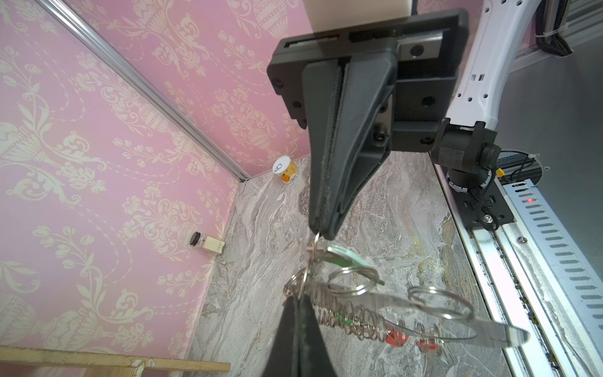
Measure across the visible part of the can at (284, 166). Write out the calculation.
True size ≈ 8.8 cm
Endpoints: (276, 160), (296, 177)
Size in pixels = √((296 − 276)² + (177 − 160)²) = 26 px
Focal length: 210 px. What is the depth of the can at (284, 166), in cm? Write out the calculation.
Distance = focal length × true size / size in pixels = 210 × 8.8 / 26 = 71.1 cm
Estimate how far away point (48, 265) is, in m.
0.443
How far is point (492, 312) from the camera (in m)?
0.320
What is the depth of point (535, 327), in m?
0.292
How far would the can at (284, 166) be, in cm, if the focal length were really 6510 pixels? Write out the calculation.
Distance = focal length × true size / size in pixels = 6510 × 8.8 / 26 = 2203.4 cm
